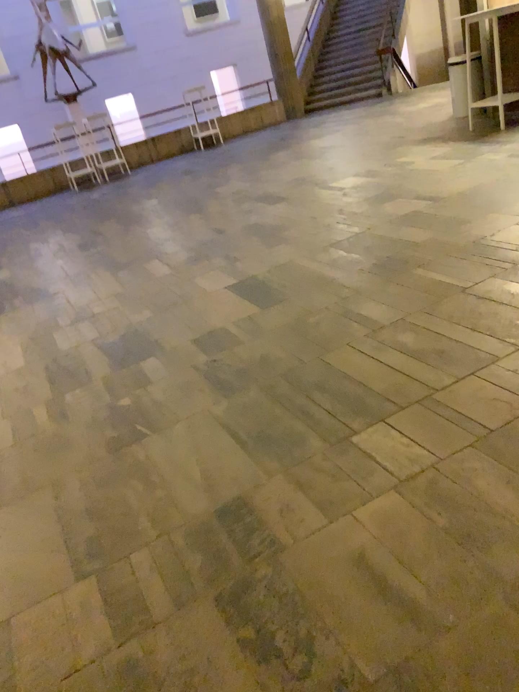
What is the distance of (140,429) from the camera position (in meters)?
2.35

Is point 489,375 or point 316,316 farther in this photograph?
point 316,316

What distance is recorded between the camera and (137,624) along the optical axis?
1.49 meters

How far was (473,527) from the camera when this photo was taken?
1509 mm

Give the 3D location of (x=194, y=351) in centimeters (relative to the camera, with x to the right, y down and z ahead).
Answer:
(-32, 7, 290)

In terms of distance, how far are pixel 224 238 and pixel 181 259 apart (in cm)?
47

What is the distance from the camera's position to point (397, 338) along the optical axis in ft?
8.29

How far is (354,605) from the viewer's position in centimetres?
138

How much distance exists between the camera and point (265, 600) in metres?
1.46

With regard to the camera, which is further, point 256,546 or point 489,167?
point 489,167

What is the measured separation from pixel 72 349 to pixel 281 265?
1.41 metres

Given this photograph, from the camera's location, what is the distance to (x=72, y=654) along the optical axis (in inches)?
57.5

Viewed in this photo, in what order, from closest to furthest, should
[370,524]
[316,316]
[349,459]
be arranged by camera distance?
[370,524] < [349,459] < [316,316]

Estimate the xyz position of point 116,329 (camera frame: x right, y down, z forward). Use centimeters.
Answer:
(-85, -5, 345)

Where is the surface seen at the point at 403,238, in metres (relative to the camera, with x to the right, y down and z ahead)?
(0.92, -0.64, 3.67)

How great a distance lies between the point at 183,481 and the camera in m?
1.98

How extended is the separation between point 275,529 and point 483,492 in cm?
60

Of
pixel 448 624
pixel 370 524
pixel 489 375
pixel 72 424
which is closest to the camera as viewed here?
pixel 448 624

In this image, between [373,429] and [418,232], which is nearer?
[373,429]

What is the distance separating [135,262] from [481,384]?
330 centimetres

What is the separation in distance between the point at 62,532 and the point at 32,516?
0.62ft

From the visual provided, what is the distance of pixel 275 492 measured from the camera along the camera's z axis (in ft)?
5.98

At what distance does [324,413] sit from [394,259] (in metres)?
1.53
